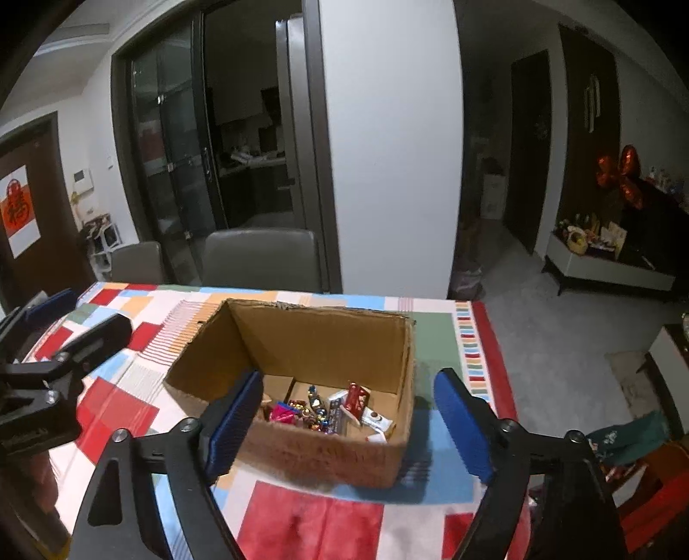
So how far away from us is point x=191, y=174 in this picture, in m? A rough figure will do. Looks like 1.32 m.
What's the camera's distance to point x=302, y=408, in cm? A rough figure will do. I'd estimate 34 cm.
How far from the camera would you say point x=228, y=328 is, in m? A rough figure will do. It's roughly 0.32 m from the lens.
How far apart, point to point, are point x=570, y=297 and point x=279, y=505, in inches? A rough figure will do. They're about 92 in apart.
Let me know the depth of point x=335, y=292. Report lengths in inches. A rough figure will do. It's 61 in away.
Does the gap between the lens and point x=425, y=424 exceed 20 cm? Yes.
